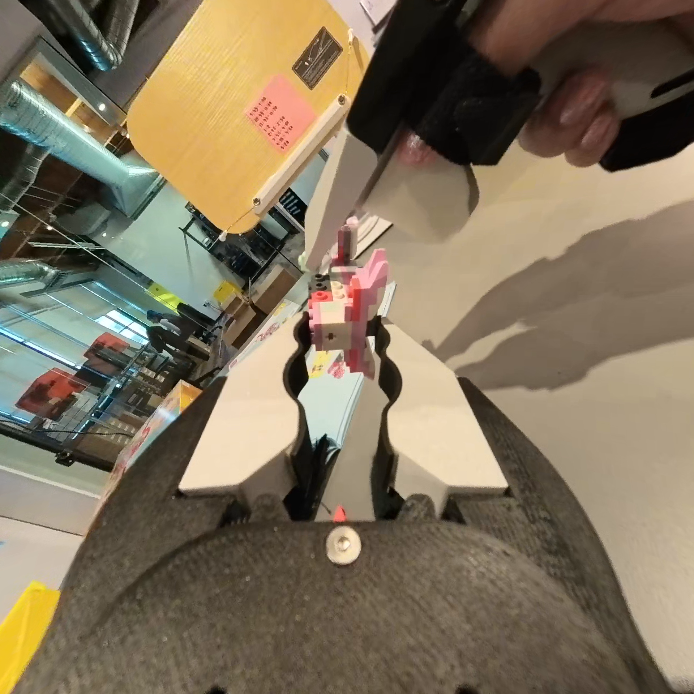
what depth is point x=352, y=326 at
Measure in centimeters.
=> About 12 centimeters.
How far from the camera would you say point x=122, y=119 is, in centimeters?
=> About 311 centimeters.
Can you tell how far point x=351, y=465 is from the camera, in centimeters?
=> About 22 centimeters.
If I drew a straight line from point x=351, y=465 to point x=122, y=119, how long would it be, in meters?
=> About 4.53 meters.
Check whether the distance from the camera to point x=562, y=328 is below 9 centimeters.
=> No.
